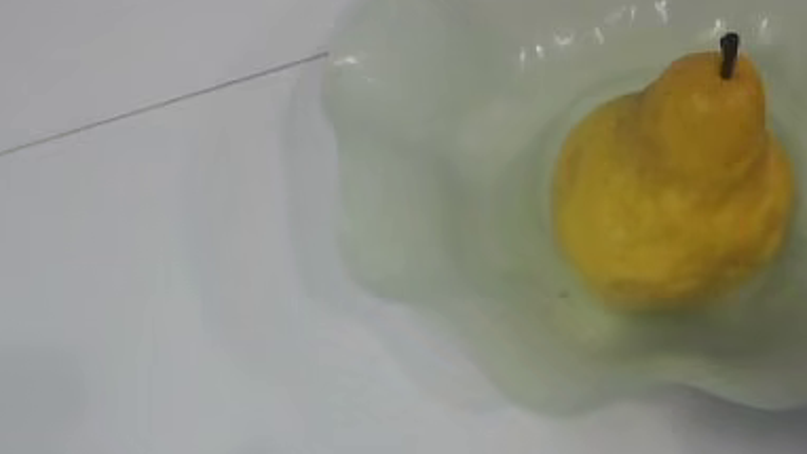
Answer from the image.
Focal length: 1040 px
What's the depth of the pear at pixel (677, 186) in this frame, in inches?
11.8
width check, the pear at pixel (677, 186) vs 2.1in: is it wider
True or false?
True
